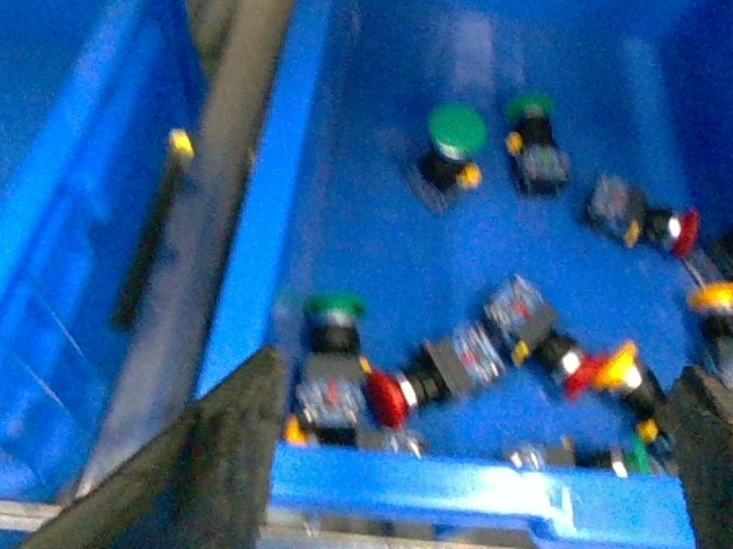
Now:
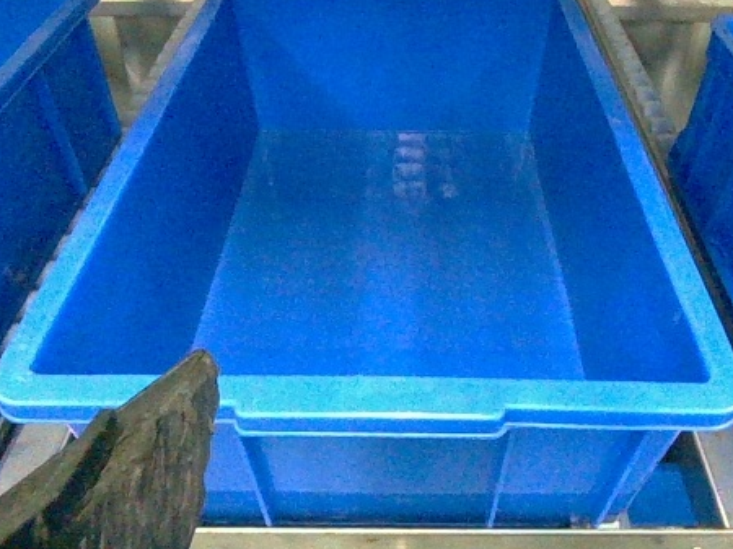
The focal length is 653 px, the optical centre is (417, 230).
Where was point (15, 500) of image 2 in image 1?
on the gripper
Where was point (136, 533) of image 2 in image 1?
on the gripper
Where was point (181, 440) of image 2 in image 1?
on the gripper
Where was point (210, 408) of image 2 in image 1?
on the gripper
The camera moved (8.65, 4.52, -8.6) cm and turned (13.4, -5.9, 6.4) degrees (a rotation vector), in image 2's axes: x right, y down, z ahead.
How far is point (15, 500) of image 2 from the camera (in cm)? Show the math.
In image 1: it moves with the camera, so can't triangulate
Estimated depth ≈ 6.5 cm
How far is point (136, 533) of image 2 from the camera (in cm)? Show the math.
In image 1: it moves with the camera, so can't triangulate
Estimated depth ≈ 7.5 cm
